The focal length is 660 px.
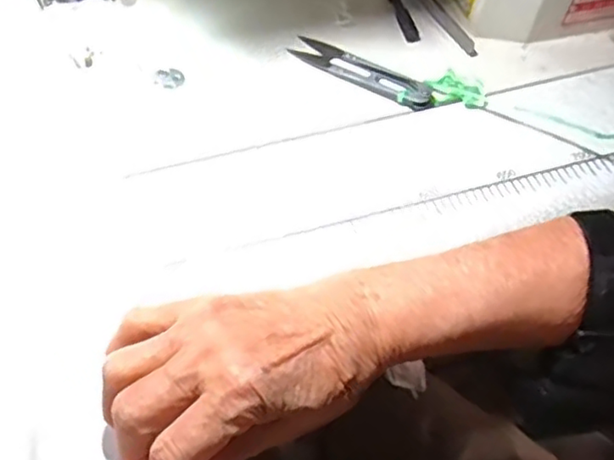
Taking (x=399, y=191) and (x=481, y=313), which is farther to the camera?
(x=399, y=191)

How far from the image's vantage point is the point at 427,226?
1.208 ft

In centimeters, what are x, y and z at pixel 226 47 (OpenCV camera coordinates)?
(-5.4, -12.2, 44.1)

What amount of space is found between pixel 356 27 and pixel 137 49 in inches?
5.80

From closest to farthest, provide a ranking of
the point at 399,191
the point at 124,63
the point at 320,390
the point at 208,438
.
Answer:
1. the point at 208,438
2. the point at 320,390
3. the point at 399,191
4. the point at 124,63

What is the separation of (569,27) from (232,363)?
0.321 metres

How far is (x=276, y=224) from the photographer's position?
37.1cm

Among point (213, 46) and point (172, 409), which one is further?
point (213, 46)

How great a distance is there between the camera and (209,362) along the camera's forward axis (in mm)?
278

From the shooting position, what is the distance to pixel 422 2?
1.488ft

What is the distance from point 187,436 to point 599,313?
0.199 meters

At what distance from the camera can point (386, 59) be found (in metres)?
0.436

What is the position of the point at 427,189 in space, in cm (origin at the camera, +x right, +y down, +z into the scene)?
(6.9, -2.3, 37.9)

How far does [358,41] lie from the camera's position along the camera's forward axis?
44.6 centimetres

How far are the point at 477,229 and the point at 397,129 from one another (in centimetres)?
8.0

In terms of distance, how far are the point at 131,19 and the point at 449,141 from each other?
0.223 meters

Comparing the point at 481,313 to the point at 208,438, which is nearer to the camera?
the point at 208,438

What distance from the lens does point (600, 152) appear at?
0.390m

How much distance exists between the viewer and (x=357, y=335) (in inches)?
12.16

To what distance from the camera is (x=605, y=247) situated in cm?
31.6

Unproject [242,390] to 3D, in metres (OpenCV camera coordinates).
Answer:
(-0.027, 0.066, 0.269)

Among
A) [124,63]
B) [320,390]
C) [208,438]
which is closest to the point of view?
[208,438]
